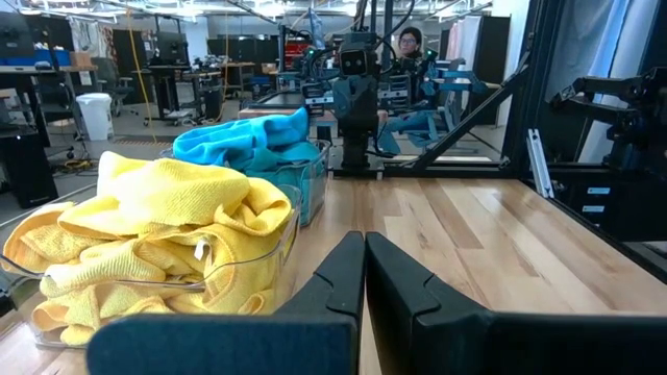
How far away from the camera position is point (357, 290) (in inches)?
2.64

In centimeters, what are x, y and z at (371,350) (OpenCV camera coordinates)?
(3.2, 14.6, 30.9)

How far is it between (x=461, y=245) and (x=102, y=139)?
5.267 m

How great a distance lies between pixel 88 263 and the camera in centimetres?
24.6

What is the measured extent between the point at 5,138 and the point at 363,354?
3.568 m

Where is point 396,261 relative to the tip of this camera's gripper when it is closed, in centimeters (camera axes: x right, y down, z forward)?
(0.4, -0.2, -2.9)

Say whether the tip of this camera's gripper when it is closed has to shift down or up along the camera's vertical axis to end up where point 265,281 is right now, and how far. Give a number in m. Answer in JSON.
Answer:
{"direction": "down", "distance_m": 0.059}

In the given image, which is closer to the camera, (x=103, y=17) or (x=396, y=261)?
(x=396, y=261)

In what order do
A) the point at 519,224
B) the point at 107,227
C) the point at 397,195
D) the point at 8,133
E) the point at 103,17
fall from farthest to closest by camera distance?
the point at 103,17 > the point at 8,133 > the point at 397,195 > the point at 519,224 > the point at 107,227

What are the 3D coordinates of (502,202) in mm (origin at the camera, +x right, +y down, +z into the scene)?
(312, 21, 629)

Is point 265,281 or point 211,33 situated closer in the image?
point 265,281

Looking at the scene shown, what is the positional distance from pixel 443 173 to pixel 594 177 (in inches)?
12.91

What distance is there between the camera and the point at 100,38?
3917 mm

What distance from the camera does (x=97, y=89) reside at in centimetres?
421.0

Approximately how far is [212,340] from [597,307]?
45.4cm

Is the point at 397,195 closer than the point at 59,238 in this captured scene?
No

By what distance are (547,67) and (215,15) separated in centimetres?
458.9

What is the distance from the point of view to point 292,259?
44.6 centimetres

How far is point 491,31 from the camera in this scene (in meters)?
3.126

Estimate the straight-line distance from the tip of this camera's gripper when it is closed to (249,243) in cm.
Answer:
18.6

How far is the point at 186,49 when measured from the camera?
172.34 inches

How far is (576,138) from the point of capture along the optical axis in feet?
8.829

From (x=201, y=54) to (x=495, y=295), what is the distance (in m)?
4.910

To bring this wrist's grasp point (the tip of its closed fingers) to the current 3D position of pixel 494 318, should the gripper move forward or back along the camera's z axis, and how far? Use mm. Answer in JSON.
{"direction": "back", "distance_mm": 72}

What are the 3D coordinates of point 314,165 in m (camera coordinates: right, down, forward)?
(-0.034, -0.041, 0.526)

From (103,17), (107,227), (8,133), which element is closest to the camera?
(107,227)

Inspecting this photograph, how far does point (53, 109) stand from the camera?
401.4 cm
